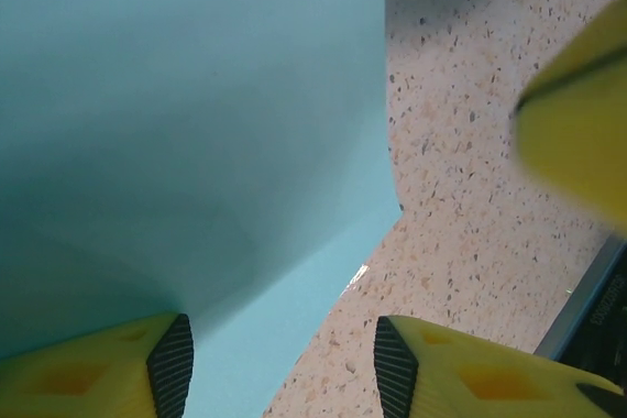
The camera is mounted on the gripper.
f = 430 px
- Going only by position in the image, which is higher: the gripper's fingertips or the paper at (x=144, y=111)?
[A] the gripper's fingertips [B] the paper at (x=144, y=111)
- B
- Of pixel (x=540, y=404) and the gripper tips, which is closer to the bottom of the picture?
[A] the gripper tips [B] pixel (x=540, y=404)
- B
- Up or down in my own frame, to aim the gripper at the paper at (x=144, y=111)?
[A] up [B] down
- A
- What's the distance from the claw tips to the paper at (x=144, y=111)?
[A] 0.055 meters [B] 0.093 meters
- A
